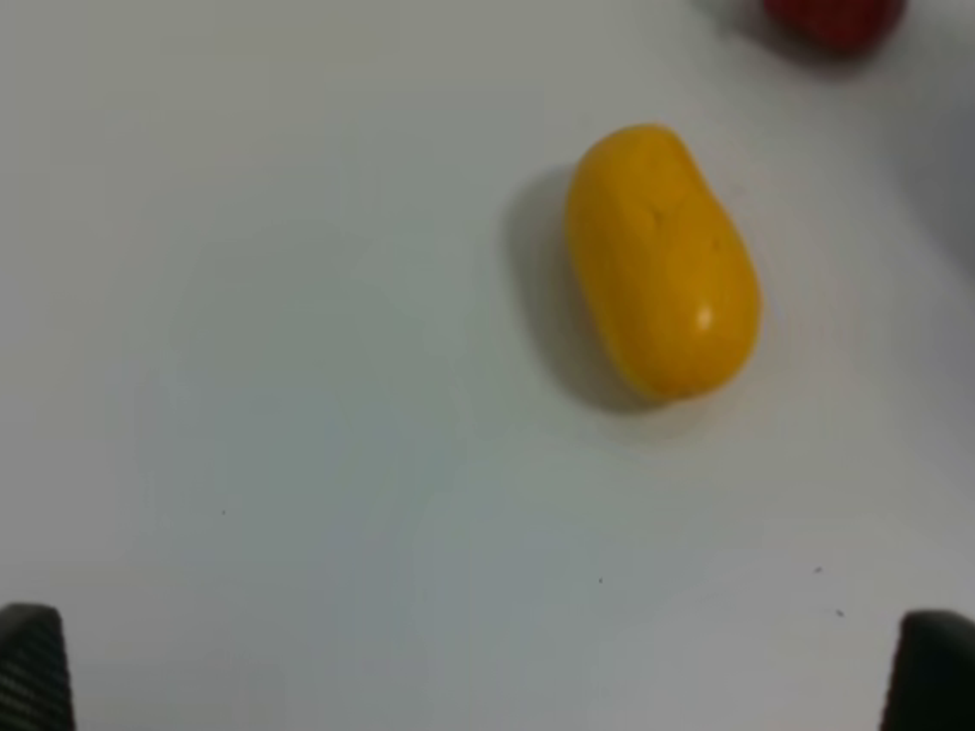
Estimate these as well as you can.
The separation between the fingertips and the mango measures 26.0 cm.
